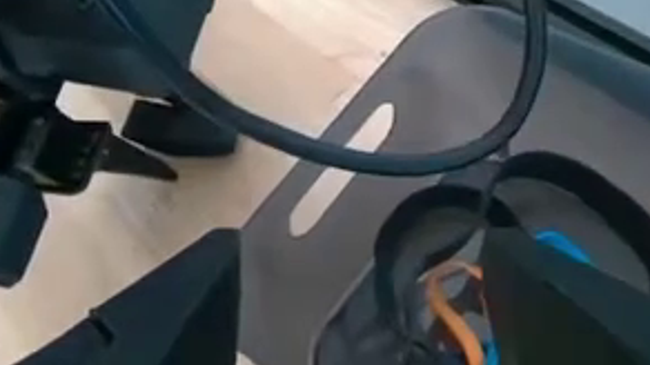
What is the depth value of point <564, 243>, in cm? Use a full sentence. From where the picture was taken, point <564, 243> is about 25.8 centimetres away.
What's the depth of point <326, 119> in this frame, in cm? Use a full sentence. Point <326, 119> sits 33.1 centimetres from the camera.
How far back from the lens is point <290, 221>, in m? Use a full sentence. Point <290, 221> sits 0.231 metres from the camera.
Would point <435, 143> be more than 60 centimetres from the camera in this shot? No
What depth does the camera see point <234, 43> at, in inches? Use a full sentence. The distance between the lens and point <234, 43> is 14.4 inches.
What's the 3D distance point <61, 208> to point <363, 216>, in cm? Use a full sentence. The estimated distance from point <363, 216> to point <61, 208> is 15.5 centimetres.
